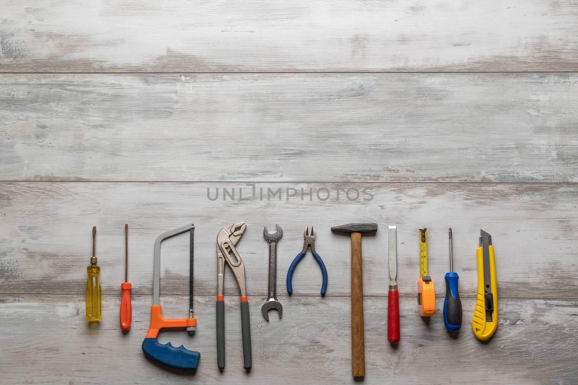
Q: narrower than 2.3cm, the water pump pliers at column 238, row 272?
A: No.
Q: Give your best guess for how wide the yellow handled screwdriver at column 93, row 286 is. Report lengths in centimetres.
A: 2.5cm.
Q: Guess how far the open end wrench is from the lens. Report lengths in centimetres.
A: 92.2cm.
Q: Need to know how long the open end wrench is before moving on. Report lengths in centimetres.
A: 17.2cm.
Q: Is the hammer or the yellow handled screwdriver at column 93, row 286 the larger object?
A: The hammer.
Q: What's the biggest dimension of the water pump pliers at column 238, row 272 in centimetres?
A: 26.0cm.
